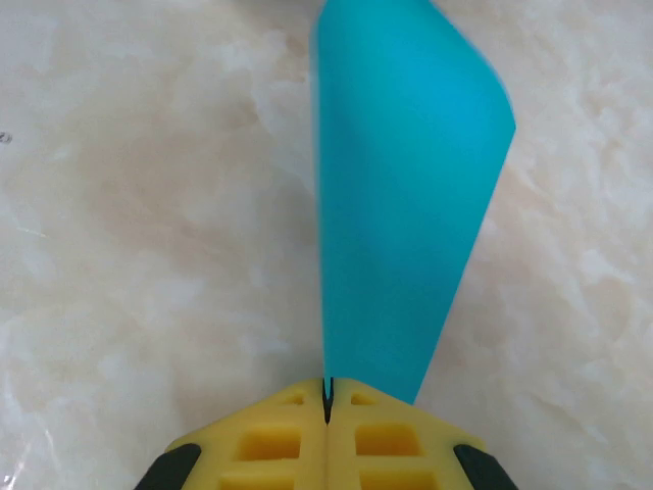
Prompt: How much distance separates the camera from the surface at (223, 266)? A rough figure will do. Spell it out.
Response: one hundred twenty-three millimetres

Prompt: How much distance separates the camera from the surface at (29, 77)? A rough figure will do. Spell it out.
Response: one hundred twenty-six millimetres

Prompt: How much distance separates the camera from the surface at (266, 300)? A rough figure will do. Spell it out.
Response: one hundred twenty-three millimetres

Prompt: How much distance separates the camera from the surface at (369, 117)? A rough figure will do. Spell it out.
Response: one hundred fifty-two millimetres

